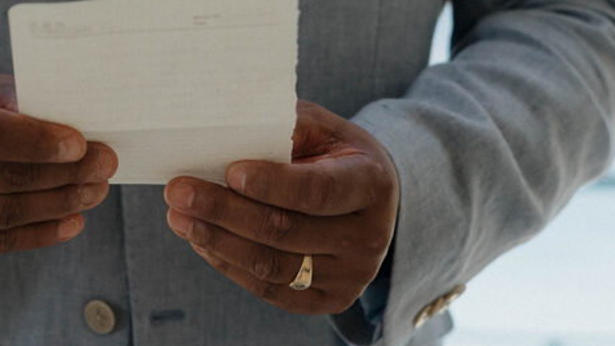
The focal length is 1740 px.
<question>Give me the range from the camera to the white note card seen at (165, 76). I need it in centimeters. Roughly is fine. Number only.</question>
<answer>83</answer>
